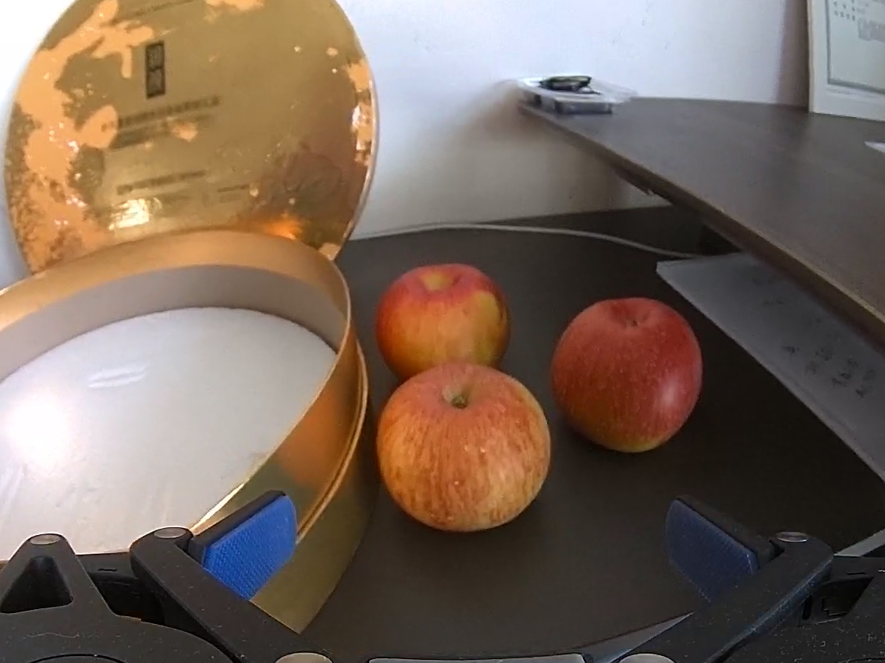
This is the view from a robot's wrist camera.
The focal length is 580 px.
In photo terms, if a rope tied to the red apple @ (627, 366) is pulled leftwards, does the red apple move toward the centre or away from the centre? toward the centre
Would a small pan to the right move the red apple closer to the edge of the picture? no
